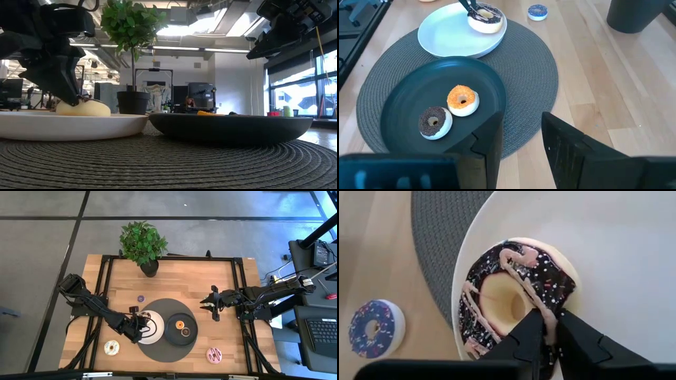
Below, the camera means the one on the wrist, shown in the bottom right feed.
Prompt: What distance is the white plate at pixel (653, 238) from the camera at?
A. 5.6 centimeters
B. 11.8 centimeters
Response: B. 11.8 centimeters

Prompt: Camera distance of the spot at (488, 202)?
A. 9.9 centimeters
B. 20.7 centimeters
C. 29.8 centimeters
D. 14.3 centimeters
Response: D. 14.3 centimeters

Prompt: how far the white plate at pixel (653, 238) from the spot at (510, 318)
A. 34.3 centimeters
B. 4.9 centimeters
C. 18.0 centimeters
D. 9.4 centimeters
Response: D. 9.4 centimeters

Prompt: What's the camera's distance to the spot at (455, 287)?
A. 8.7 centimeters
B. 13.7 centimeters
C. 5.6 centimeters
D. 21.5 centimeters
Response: B. 13.7 centimeters

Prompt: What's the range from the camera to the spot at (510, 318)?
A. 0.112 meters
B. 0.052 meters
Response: A. 0.112 meters

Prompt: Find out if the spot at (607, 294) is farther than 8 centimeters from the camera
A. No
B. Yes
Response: B. Yes

